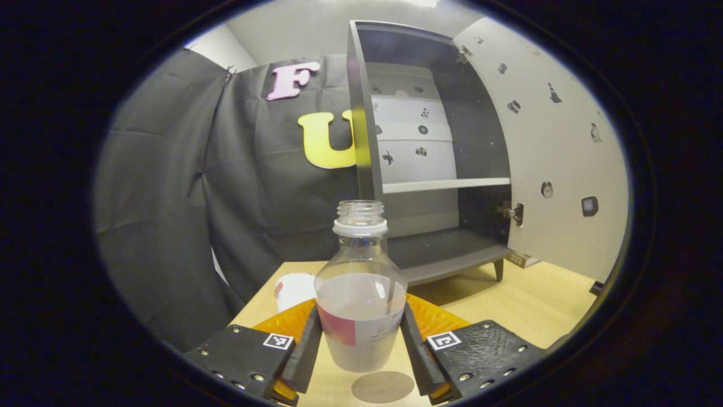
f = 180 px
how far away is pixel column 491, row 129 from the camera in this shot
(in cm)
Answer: 37.8 centimetres
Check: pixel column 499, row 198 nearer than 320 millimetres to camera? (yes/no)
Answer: no
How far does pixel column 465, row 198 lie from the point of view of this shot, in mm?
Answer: 563 millimetres
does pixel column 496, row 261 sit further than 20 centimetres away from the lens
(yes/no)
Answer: yes
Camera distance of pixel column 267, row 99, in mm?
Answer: 704 millimetres
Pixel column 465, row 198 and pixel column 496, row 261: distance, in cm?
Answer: 28.0 centimetres
